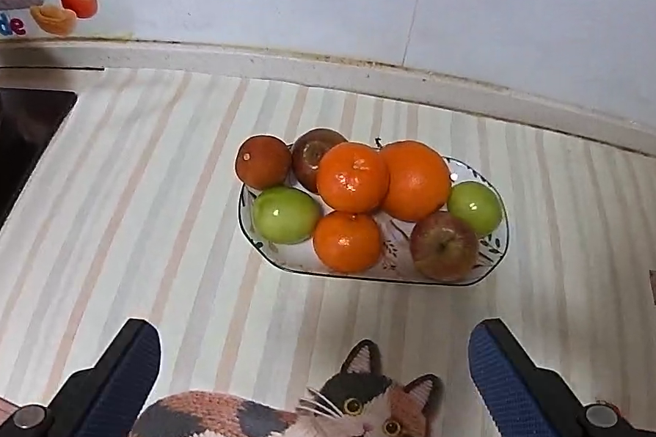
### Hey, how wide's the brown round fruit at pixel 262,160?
5.0 cm.

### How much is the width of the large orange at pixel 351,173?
6.4 cm.

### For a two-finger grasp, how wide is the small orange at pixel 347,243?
6.1 cm.

